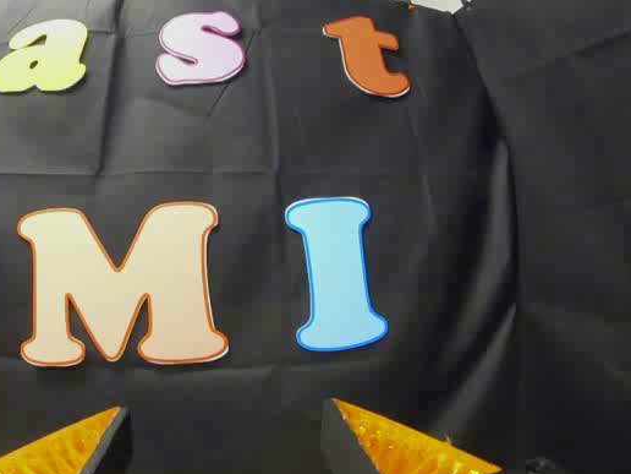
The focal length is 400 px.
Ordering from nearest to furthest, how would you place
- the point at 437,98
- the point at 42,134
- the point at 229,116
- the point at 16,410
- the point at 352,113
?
1. the point at 16,410
2. the point at 42,134
3. the point at 229,116
4. the point at 352,113
5. the point at 437,98

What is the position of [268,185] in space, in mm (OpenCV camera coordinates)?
(-82, -104, 691)

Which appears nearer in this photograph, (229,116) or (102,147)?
(102,147)

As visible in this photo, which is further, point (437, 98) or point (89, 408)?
point (437, 98)

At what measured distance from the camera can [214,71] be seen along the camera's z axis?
0.734m

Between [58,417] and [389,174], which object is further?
[389,174]

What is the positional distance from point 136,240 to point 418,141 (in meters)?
0.632

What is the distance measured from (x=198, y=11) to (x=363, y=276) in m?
0.770

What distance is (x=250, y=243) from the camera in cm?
65.1

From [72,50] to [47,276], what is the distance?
53.0 centimetres

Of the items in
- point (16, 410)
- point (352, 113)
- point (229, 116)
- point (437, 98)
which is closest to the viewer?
point (16, 410)

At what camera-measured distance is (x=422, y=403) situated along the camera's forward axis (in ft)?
2.344

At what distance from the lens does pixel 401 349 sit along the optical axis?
703 mm

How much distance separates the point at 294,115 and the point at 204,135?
0.189 metres

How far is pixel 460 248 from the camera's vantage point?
31.11 inches

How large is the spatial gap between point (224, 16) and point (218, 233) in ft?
1.988

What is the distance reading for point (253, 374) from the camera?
60.5cm

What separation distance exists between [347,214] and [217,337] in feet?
1.108

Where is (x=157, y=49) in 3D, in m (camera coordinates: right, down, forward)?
(-0.315, -0.459, 0.695)

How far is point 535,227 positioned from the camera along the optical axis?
0.811 m

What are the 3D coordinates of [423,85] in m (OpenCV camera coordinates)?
(0.295, -0.427, 0.905)

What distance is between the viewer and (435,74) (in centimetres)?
93.6

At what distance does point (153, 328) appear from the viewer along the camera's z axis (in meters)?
0.562
